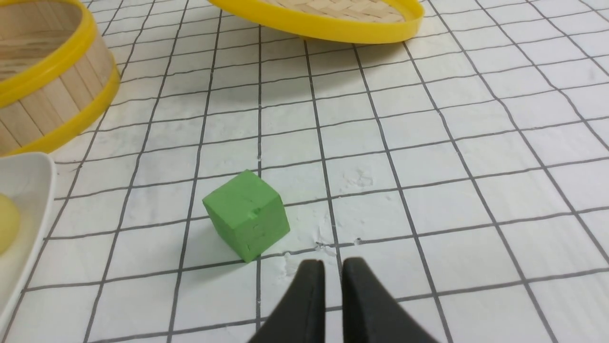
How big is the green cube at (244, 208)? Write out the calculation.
Actual span ≈ 4.8 cm
Edges: (224, 183), (273, 244)
Span in pixels = √((273 - 224)² + (244 - 183)²) = 78 px
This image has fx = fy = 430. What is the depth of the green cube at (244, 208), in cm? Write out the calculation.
Distance from the camera = focal length × actual span / span in pixels = 430 × 4.8 / 78 = 26.5 cm
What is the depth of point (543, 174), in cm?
28.8
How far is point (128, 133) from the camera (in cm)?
38.1
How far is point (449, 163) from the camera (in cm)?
30.7
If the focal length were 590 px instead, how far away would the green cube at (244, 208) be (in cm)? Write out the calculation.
Distance from the camera = focal length × actual span / span in pixels = 590 × 4.8 / 78 = 36.3 cm
